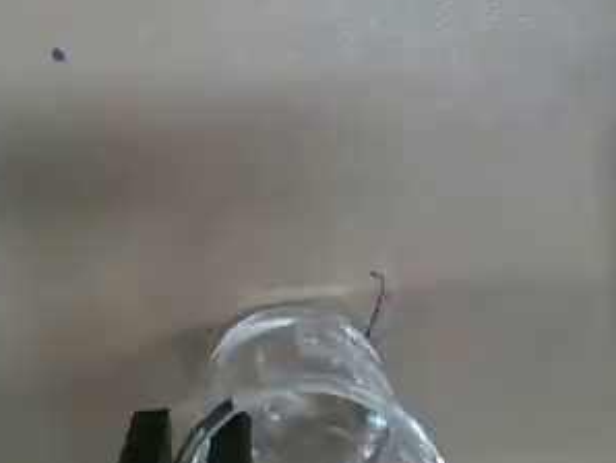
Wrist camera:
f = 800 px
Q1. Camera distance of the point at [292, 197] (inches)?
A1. 7.6 in

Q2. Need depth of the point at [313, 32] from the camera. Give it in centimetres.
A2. 18.5 cm

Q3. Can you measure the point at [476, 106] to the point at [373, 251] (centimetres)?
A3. 4.2 cm

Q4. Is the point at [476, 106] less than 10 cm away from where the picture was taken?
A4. no

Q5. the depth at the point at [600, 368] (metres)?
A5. 0.205 m

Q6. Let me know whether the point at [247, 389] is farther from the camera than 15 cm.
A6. yes

